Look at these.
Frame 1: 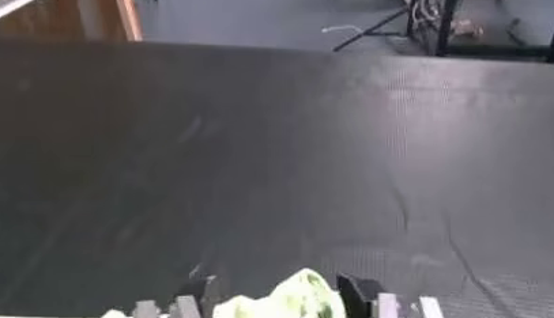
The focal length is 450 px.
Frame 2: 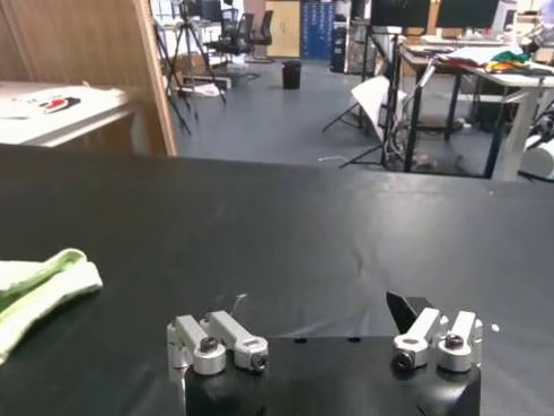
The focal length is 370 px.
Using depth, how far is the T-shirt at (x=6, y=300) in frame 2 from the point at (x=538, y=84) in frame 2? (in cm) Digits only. 155.4
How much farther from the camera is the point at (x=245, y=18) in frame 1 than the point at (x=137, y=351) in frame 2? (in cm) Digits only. 266.0
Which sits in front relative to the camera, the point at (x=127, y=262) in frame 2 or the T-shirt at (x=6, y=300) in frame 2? T-shirt at (x=6, y=300) in frame 2
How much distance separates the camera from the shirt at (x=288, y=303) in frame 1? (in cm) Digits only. 24.9
